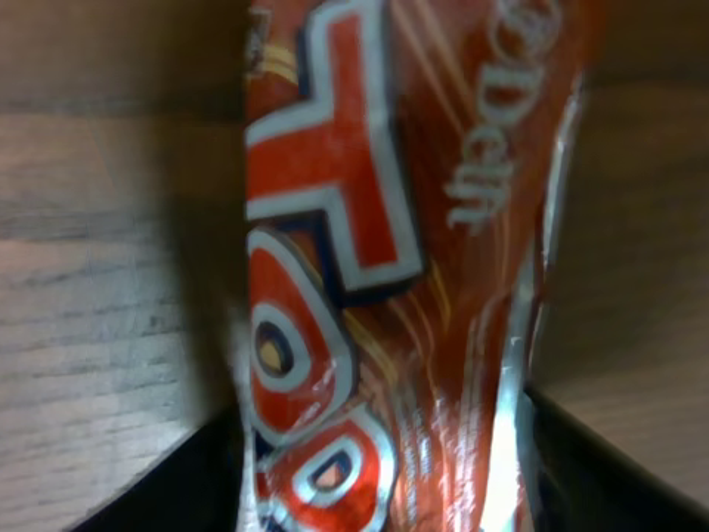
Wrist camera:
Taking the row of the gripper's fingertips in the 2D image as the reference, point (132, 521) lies below it.
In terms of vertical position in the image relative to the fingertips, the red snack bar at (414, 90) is further up.
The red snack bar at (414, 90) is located 6.7 centimetres from the end effector's fingertips.
